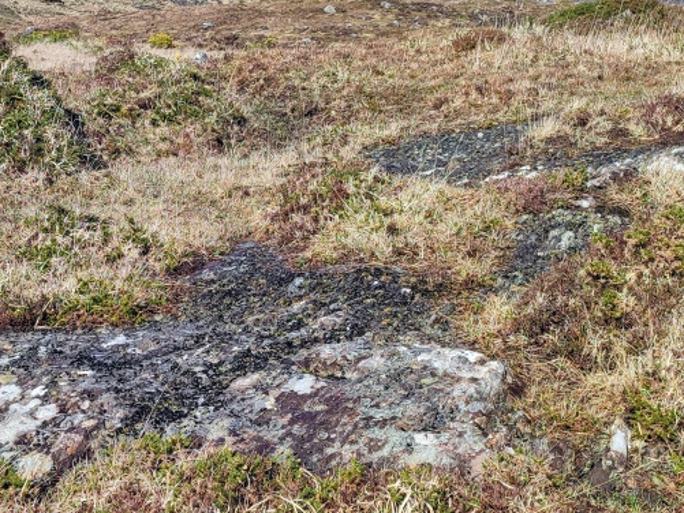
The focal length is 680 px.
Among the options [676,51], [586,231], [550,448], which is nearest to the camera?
[550,448]

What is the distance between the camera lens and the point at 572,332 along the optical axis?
5652mm

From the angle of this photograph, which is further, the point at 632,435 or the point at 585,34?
the point at 585,34

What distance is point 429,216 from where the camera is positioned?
8.04 meters

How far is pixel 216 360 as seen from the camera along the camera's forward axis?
5486 millimetres

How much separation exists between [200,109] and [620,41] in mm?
9200

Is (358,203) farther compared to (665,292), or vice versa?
(358,203)

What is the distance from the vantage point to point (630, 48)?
15.8 m

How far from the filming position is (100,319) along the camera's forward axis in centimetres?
635

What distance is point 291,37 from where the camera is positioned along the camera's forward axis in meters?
26.5

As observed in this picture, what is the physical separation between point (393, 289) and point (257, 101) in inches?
387

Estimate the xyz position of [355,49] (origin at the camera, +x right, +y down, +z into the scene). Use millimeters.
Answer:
(229, -5797, 19494)

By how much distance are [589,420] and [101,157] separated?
9826mm

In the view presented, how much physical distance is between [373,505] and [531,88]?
1106 centimetres

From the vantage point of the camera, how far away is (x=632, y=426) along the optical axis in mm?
4773

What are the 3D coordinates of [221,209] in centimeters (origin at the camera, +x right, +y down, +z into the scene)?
(-175, -68, 959)

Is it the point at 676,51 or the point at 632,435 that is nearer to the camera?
the point at 632,435

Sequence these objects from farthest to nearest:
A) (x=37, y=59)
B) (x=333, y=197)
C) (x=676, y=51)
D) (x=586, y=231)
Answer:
1. (x=37, y=59)
2. (x=676, y=51)
3. (x=333, y=197)
4. (x=586, y=231)

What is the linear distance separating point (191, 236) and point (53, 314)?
2.36 metres

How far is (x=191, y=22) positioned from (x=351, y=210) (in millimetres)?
30412

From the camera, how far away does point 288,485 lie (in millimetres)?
3971

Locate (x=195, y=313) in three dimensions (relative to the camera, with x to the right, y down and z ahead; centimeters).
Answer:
(-146, 56, 660)

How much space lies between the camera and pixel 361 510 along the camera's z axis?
12.7 ft
